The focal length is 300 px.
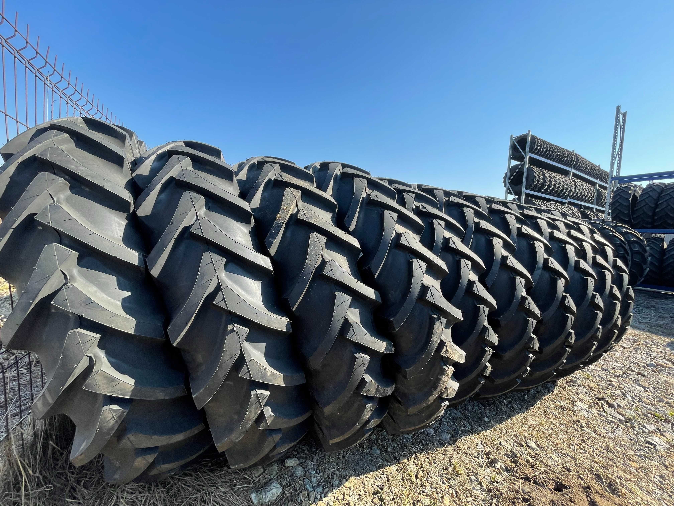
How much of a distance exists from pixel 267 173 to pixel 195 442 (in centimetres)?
102

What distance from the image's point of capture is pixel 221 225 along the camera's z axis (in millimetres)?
994

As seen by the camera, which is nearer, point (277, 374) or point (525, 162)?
point (277, 374)

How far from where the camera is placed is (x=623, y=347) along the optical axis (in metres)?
2.86

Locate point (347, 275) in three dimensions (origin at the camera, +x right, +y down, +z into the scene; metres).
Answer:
(0.04, 0.08, 1.04)

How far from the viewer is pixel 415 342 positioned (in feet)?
3.78

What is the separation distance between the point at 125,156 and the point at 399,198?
47.5 inches

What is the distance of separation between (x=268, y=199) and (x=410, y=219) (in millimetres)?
629

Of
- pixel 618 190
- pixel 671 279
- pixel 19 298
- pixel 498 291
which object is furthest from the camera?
pixel 618 190

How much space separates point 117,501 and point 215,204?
1070mm

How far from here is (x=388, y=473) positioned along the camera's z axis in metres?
1.26

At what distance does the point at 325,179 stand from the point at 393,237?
46 cm

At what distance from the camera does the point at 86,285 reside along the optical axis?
32.1 inches

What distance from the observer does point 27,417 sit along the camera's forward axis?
1.17 m

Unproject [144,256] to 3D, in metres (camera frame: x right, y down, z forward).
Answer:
(-0.61, 0.01, 0.93)

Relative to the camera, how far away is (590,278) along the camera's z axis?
5.78ft

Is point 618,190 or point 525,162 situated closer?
point 618,190

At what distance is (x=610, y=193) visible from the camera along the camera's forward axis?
27.0 ft

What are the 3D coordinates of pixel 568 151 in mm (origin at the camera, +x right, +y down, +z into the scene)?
(9463, -4141, 12180)

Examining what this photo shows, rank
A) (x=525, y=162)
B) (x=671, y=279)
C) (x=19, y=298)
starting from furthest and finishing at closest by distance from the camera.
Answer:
1. (x=525, y=162)
2. (x=671, y=279)
3. (x=19, y=298)

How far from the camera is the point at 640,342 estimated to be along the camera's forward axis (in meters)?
3.00

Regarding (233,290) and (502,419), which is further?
(502,419)

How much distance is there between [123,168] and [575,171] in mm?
15857
